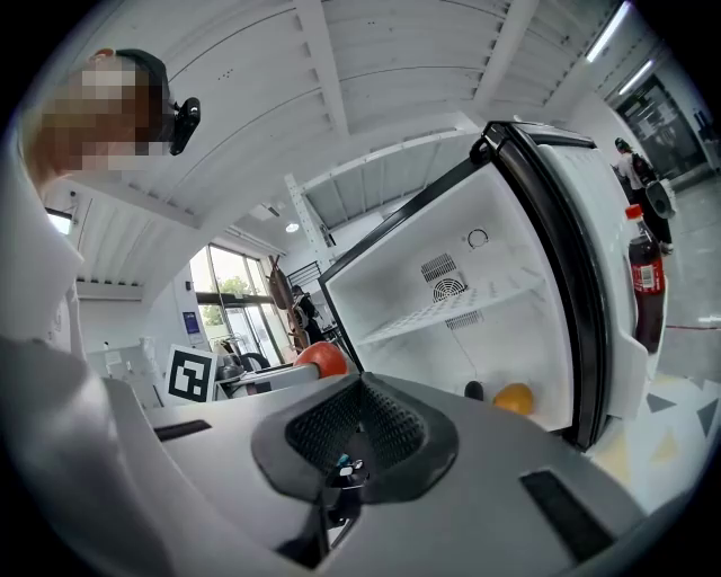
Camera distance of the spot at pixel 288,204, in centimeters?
450.4 cm
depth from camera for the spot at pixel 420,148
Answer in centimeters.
82.9 cm
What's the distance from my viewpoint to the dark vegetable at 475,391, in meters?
0.303 m
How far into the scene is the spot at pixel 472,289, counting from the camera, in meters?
0.370 m
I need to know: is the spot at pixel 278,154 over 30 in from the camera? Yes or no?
Yes
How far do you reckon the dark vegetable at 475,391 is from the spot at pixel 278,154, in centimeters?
218.0 cm
